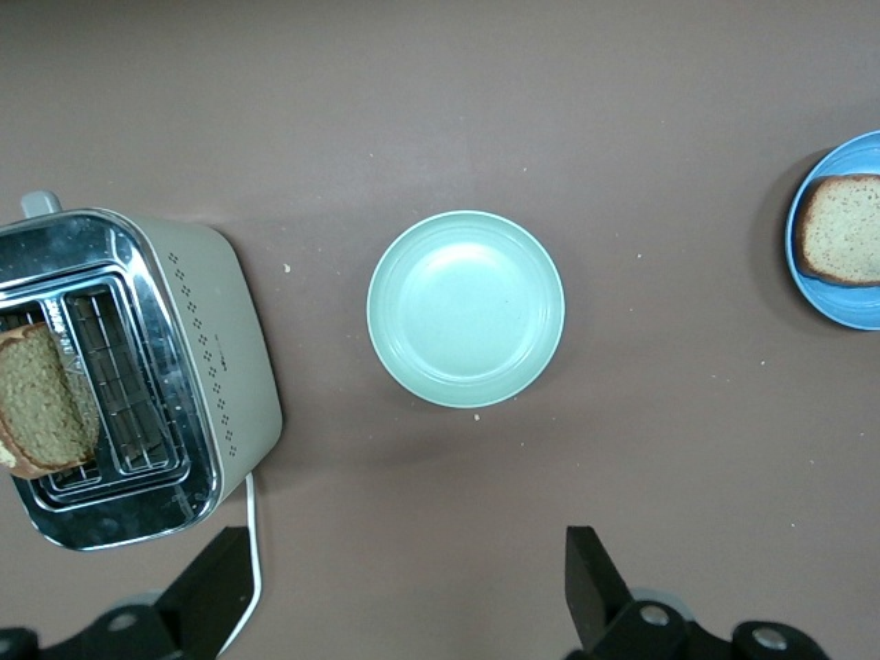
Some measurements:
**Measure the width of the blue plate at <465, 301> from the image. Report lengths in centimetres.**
Around 19.8 cm

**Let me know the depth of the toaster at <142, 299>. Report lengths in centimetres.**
Around 37.2 cm

